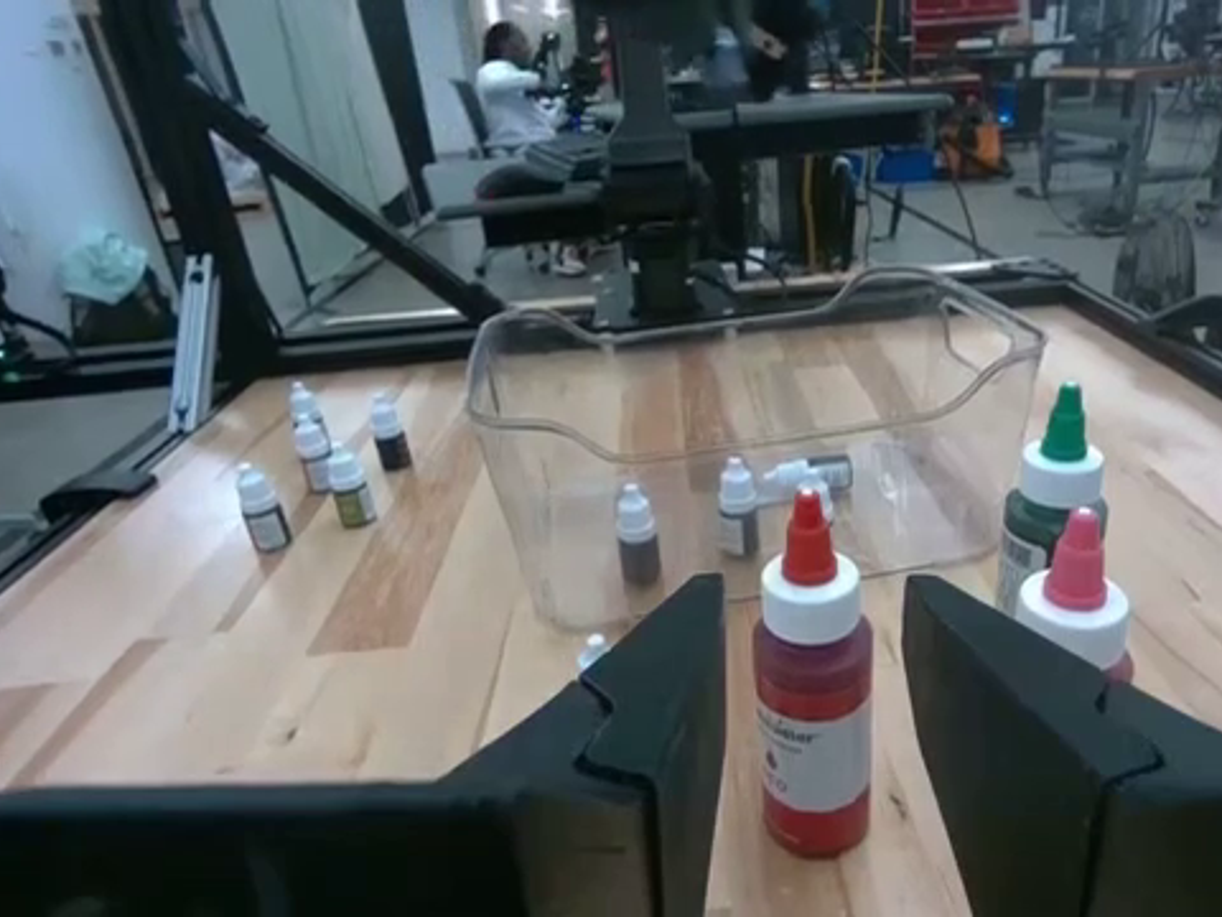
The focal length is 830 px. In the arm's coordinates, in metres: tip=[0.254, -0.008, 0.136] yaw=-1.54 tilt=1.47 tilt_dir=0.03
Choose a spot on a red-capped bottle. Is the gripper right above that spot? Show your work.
Red-capped bottle: pixel (815, 638)
Spot straight below the gripper: below the picture
Offset right in the picture ≈ 0.010 m
Offset up in the picture ≈ 0.087 m
Picture right, in the arm's axes = (cos(yaw), sin(yaw)) = (cos(-1.54), sin(-1.54)) = (0.031, -1.000)
Picture up, in the arm's axes = (-sin(yaw), cos(yaw)) = (1.000, 0.031)
Move = offset right × picture right + offset up × picture up = 0.010 × (0.031, -1.000) + 0.087 × (1.000, 0.031) = (0.087, -0.007) m
Goal = tip + move = (0.254, -0.008) + (0.087, -0.007) = (0.341, -0.015) m
Distance to move = √(0.087² + (-0.007)²) = 0.087 m
Lined up (within 0.02 m)? 0.087 ≥ 0.02, so no
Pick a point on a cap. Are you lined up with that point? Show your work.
Cap: pixel (635, 513)
Spot straight below the gripper: below the picture
Offset right in the picture ≈ -0.050 m
Offset up in the picture ≈ 0.188 m
Picture right, in the arm's axes = (cos(yaw), sin(yaw)) = (cos(-1.54), sin(-1.54)) = (0.031, -1.000)
Picture up, in the arm's axes = (-sin(yaw), cos(yaw)) = (1.000, 0.031)
Move = offset right × picture right + offset up × picture up = -0.050 × (0.031, -1.000) + 0.188 × (1.000, 0.031) = (0.186, 0.056) m
Goal = tip + move = (0.254, -0.008) + (0.186, 0.056) = (0.440, 0.048) m
Distance to move = √(0.186² + 0.056²) = 0.194 m
Lined up (within 0.02 m)? 0.194 ≥ 0.02, so no
